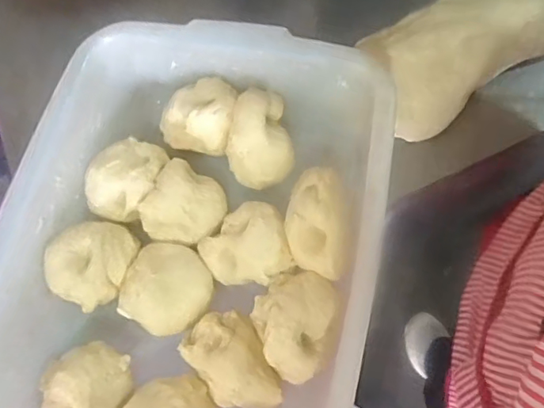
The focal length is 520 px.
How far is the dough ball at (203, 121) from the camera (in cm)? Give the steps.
Opposite edges: (206, 76), (189, 151)
Actual span ≈ 6.8 cm
Span in the image = √((206 − 189)² + (151 − 76)²) = 77 px
Distance = focal length × actual span / span in the image = 520 × 6.8 / 77 = 45.9 cm
